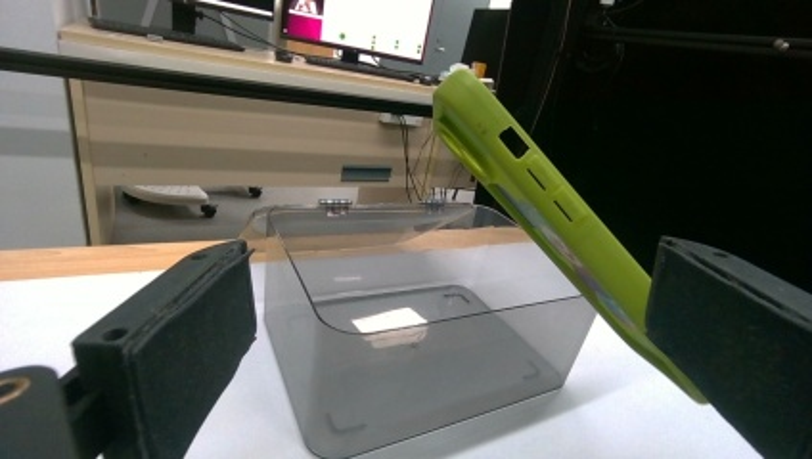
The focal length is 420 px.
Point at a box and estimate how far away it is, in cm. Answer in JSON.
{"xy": [401, 339], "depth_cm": 22.6}
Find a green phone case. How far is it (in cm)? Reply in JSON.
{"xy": [481, 132], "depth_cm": 14.5}
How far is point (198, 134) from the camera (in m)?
1.296
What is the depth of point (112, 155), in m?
1.218
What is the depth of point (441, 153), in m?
1.733
